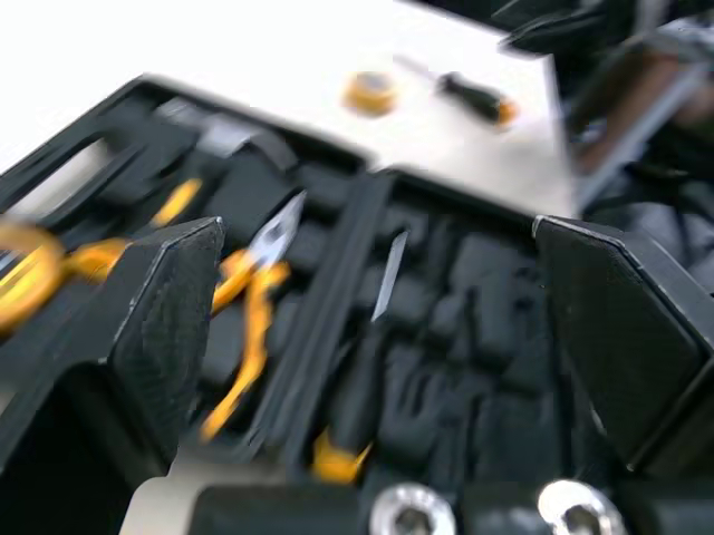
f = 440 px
1. Please report the distance between the lens and pixel [131, 282]. Report lengths in centimetres. A rough figure will do. Digits only.
6
2. In terms of depth, which comes first from the camera: pixel [67, 261] or pixel [343, 220]?
pixel [67, 261]
3. Which sits further from the lens, pixel [268, 207] or pixel [225, 351]?
pixel [268, 207]
4. Check which of pixel [541, 381] and pixel [590, 314] is farther from the camera.
pixel [541, 381]
5. Straight-line distance, pixel [131, 282] to pixel [225, 351] in centimetres? A rough figure will do. Digits only.
16
6. Calculate the distance from pixel [343, 220] to pixel [590, 314]. Report lengths in centimetres. A rough figure will do. Digits only.
22
